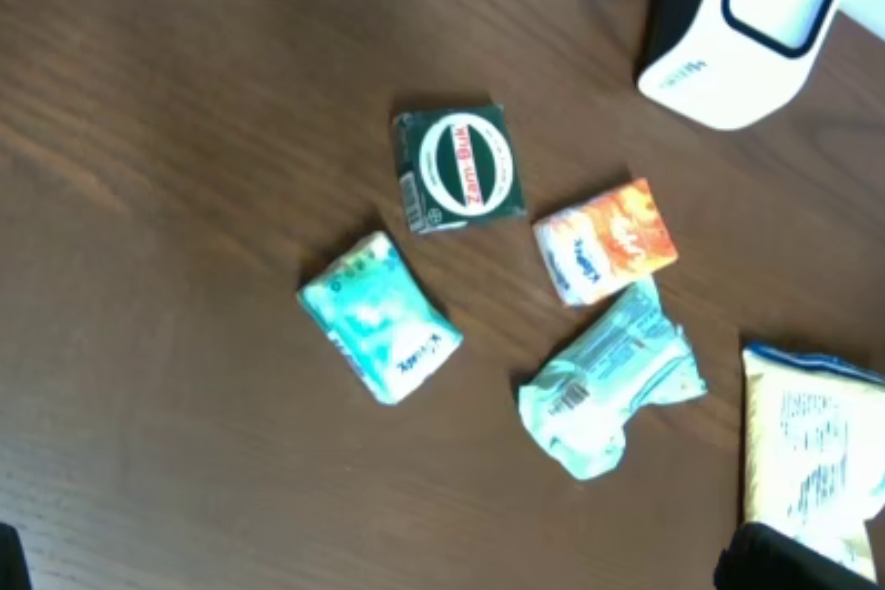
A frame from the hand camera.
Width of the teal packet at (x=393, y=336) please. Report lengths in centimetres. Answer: Just about 4.9 cm.
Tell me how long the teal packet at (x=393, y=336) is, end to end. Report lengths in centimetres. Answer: 7.4 cm, roughly.
